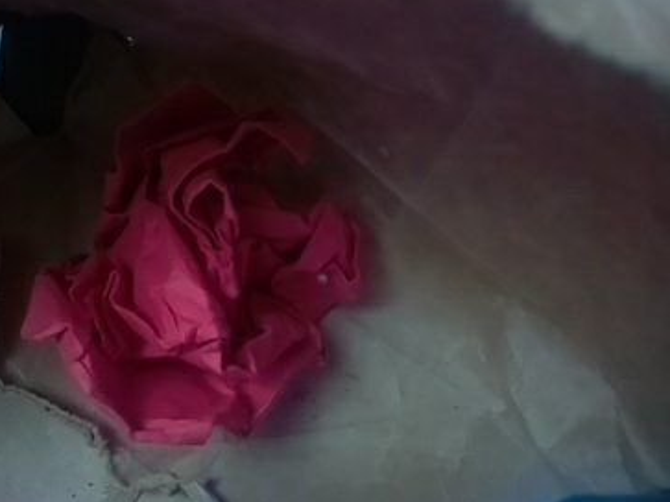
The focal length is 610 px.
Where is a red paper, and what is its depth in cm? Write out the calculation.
Position in the image: (187, 322)
Endpoints: (122, 423), (290, 122)
Size in the image = sqrt((290 - 122)^2 + (423 - 122)^2) = 345 px
True size: about 5.7 cm
Distance = focal length * true size / size in the image = 610 * 5.7 / 345 = 10.1 cm
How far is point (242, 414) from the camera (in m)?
0.112
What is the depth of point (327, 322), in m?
0.141
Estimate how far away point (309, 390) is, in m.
0.138
